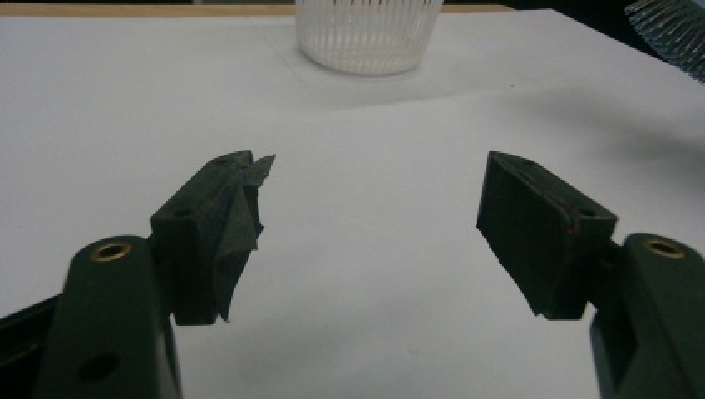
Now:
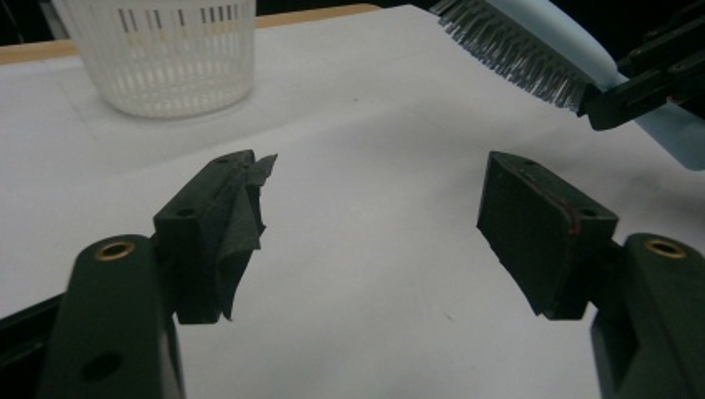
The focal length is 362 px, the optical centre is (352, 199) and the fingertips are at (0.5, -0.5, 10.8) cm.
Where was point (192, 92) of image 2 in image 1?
[372, 56]
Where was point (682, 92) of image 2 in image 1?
out of view
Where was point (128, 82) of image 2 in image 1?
[322, 40]
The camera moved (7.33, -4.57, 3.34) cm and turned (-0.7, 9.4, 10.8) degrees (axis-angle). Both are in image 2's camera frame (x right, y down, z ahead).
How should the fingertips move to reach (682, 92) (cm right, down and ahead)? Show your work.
Match in image 1: out of view, so can't triangulate
Depth by eye ≈ 20.8 cm
Right of the camera = (x - centre x) * depth / focal length = (682 - 352) * 20.8 / 362 = 19.0 cm
Down from the camera = (y - centre y) * depth / focal length = (92 - 199) * 20.8 / 362 = -6.1 cm
Offset = (right, down, depth) - fingertips = (19.0, -6.1, 20.8) - (0.5, -0.5, 10.8) = (18.5, -5.6, 10.0) cm
Between the fingers? no
